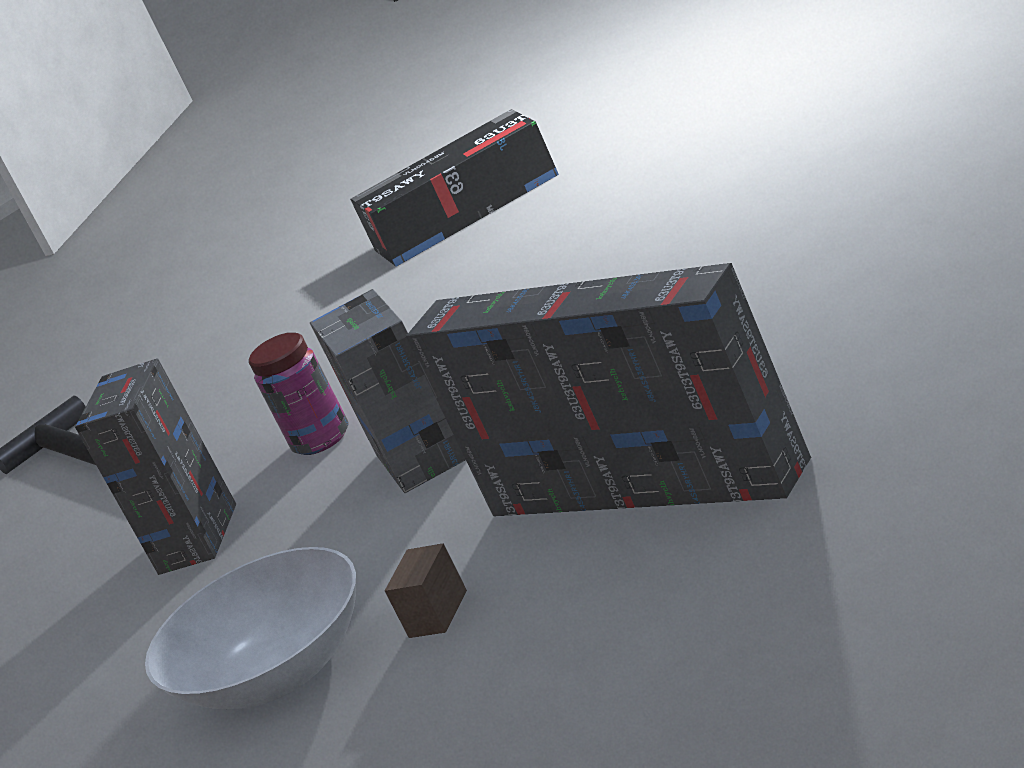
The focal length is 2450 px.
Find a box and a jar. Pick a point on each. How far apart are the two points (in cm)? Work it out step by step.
Box: at (388, 390), depth ≈ 215.7 cm
Jar: at (298, 394), depth ≈ 230.3 cm
Offset in the image plane ≈ 9.2 cm
Depth offset = 230.3 − 215.7 = 14.6 cm
Straight-line distance = √(offset in the image plane² + depth offset²) = √(9.2² + 14.6²) = 17.3 cm
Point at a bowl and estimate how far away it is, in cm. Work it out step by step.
Pixel: (256, 630)
Edge pixels: (155, 684), (355, 584)
Size in the image = √((355 − 155)² + (684 − 584)²) = 224 px
Real size ≈ 18.1 cm
Depth = focal length × real size ÷ size in the image = 2450 × 18.1 ÷ 224 = 198.0 cm
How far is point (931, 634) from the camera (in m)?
1.701
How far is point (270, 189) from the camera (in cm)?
303.2
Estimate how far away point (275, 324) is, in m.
2.654
